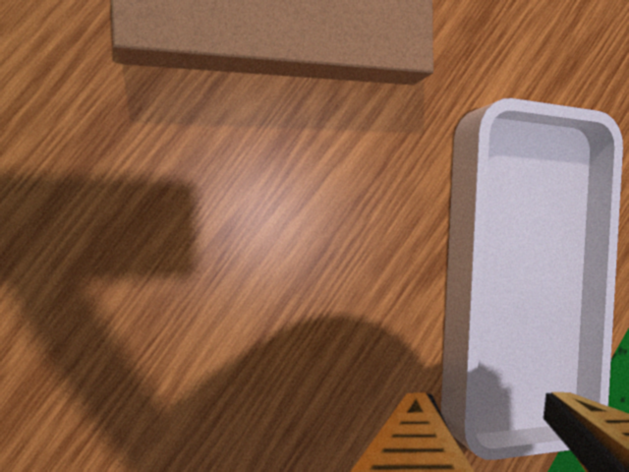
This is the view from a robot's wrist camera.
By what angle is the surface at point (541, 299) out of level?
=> 0°
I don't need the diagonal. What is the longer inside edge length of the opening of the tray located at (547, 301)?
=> 4.5 in
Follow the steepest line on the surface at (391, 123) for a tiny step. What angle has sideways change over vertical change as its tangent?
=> 90°
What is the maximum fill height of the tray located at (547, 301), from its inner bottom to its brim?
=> 0.4 in
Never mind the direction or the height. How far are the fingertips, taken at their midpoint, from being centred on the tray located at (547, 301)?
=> 2.0 in
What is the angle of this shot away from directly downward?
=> 16°
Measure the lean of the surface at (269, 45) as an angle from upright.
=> 90°
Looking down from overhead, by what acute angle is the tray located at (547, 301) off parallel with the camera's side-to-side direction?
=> 88°
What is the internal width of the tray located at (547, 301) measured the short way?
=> 2.1 in
